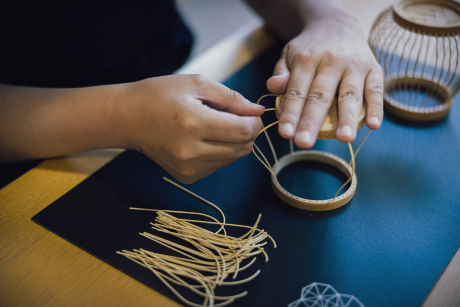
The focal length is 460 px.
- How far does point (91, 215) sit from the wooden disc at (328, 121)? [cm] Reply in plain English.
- Around 24.1 cm, point to point.
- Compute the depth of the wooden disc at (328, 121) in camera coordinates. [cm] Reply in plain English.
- I'd say 41.0 cm.
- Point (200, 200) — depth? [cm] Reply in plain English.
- Around 46.0 cm.
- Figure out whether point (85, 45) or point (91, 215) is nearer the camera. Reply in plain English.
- Point (91, 215) sits closer.
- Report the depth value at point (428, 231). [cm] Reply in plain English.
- Its depth is about 41.9 cm.
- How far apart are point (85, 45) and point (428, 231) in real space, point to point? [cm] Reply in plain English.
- My estimate is 43.6 cm.
